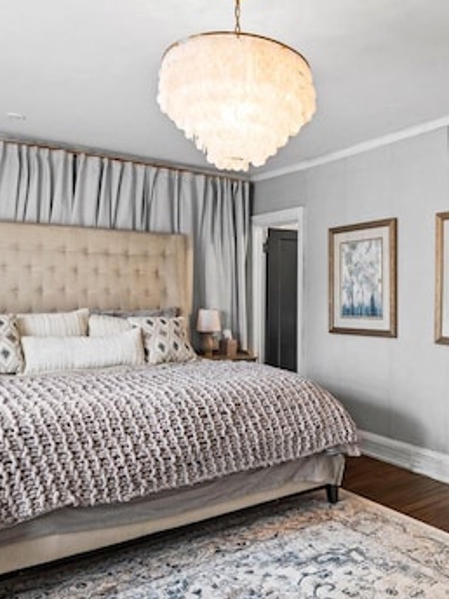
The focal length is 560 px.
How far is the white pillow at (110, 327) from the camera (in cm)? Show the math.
Edge pixels: (87, 326), (132, 326)
Physical size ≈ 32.6 cm
Size in pixels = 132 − 87 = 45 px
Depth = focal length × physical size ÷ size in pixels = 560 × 32.6 ÷ 45 = 405.7 cm
